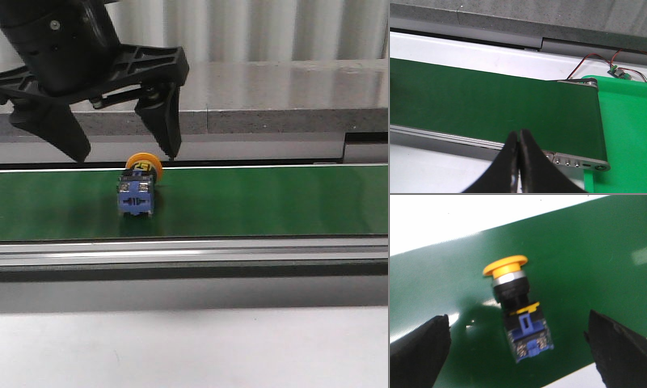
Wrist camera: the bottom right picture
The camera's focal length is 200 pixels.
1. Depth estimate for the surface at (510, 364), please. Report lengths in inches.
7.0
2. Along the viewing direction, how far away is the button near (518, 311) (inches)?
5.8
3. Depth of the surface at (548, 259) from the viewer (inches)?
7.5
4. Quick one: the surface at (476, 348) nearer the lens than the surface at (640, 226)? (yes/no)
yes
5. How much distance separates the camera from the surface at (563, 283) (inches)?
7.5
6. Is the surface at (460, 228) less than 5 inches out from the lens? (yes/no)
no
